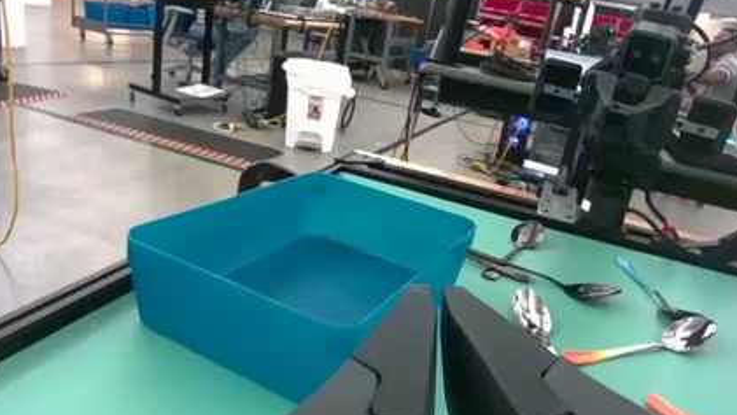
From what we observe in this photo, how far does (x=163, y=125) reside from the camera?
404.2 cm

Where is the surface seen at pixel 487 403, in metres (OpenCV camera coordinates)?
(0.015, 0.025, 0.073)

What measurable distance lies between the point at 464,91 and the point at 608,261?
57.8 centimetres

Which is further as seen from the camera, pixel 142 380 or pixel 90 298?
pixel 90 298

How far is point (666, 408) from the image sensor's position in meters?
0.400

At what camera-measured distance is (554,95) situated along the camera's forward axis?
64.4 centimetres

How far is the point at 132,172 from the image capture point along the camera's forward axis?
123.58 inches

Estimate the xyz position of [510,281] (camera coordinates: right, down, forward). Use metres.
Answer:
(0.145, 0.075, 0.574)

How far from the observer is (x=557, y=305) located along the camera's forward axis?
1.767ft

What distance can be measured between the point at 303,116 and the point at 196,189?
115.9cm

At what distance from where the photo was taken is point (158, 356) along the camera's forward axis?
371mm

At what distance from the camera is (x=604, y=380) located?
0.427 meters

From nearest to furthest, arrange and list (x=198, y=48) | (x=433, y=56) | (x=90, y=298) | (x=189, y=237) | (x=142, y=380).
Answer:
(x=142, y=380), (x=90, y=298), (x=189, y=237), (x=433, y=56), (x=198, y=48)

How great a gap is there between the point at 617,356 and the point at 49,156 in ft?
11.025

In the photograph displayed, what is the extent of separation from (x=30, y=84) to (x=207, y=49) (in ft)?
4.556

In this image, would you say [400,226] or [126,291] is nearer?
[126,291]

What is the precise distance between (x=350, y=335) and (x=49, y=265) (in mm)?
2155

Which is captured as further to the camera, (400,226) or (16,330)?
(400,226)

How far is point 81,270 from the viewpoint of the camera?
213.5cm

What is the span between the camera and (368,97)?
5.560 meters

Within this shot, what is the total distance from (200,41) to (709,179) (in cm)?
445.3

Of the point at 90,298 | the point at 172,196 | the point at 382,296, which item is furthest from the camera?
the point at 172,196

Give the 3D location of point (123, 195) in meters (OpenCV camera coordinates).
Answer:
(-1.214, -0.060, 2.844)
